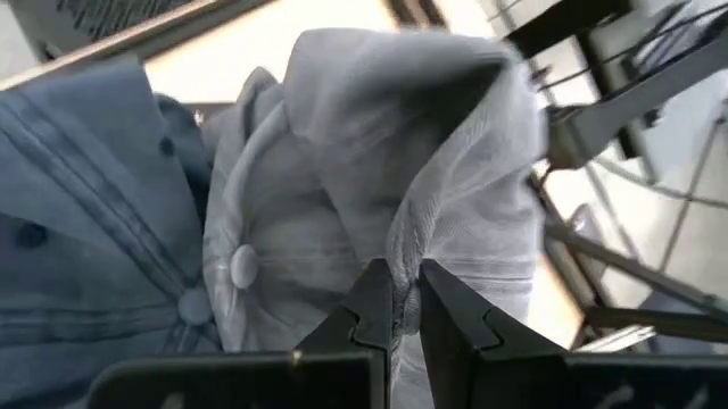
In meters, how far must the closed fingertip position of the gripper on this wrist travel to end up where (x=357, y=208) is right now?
0.038

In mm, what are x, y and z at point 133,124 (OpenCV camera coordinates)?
(-87, -32, 137)

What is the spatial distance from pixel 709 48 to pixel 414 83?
56.7 centimetres

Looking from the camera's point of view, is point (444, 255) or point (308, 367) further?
point (444, 255)

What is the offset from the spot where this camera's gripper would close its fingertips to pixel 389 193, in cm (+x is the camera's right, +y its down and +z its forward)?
(-0.2, -2.4, 2.7)

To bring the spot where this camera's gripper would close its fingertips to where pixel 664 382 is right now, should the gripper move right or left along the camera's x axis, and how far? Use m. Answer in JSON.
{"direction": "right", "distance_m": 0.019}

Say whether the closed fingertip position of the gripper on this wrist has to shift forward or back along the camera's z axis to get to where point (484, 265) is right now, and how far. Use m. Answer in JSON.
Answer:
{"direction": "forward", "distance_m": 0.023}

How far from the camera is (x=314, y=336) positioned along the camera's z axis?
0.208 feet

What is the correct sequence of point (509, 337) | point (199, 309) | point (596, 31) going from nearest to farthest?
point (509, 337) < point (199, 309) < point (596, 31)

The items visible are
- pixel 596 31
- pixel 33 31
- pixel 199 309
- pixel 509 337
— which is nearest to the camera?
pixel 509 337

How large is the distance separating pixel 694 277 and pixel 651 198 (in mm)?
882

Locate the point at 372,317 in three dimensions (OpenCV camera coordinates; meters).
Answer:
(0.001, 0.021, 0.070)

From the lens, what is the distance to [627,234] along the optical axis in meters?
2.603

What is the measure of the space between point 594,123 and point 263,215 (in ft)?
1.634

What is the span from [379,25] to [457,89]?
0.445 m

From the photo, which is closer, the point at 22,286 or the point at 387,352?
the point at 387,352

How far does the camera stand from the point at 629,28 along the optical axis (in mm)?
737

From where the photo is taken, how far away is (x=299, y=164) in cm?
14.4

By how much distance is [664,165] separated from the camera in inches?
32.31

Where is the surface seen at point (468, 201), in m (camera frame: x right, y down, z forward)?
(0.034, -0.002, 0.125)

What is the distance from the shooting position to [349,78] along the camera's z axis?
0.125 metres

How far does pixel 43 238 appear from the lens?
0.417ft

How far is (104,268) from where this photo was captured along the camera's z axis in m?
0.136

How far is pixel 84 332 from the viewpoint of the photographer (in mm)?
134

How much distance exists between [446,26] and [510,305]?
546 millimetres

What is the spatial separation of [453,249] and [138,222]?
4.58 inches

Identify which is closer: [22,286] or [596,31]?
[22,286]
